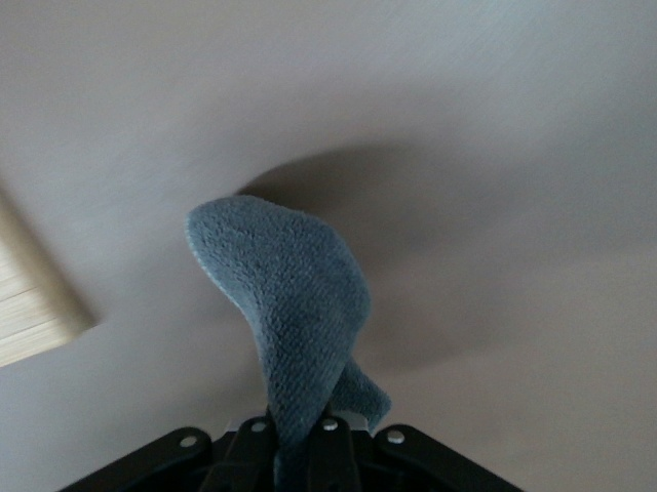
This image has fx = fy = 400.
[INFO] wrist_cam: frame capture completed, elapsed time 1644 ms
- how far away is the surface at (30, 40) from the grey cloth located at (293, 308)
- 7.7 inches
- How far does the surface at (435, 165) sit from the surface at (337, 222)?
- 2.3 inches
- What's the camera depth reading for the grey cloth located at (293, 308)?
- 5.3 inches
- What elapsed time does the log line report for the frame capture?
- 1644 ms.
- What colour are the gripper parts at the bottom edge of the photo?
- Black.
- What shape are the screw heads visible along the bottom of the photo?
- The screw heads are round.
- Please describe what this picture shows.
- A gripper at the bottom of the view holds a piece of soft, textured fabric above a plain pale surface, with part of a light beige object at the left edge.
